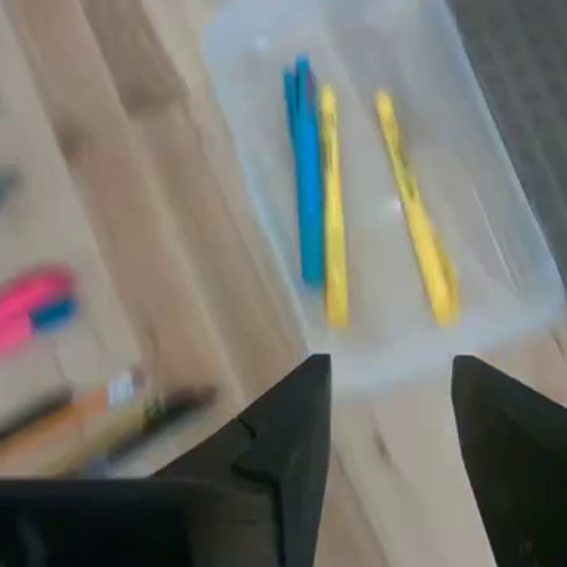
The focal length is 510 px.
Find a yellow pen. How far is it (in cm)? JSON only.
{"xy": [435, 268], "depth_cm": 28.5}
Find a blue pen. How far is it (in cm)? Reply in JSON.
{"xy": [300, 81], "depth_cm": 29.5}
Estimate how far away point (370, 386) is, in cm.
29.0
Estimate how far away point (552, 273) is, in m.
0.300
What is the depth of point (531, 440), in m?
0.070
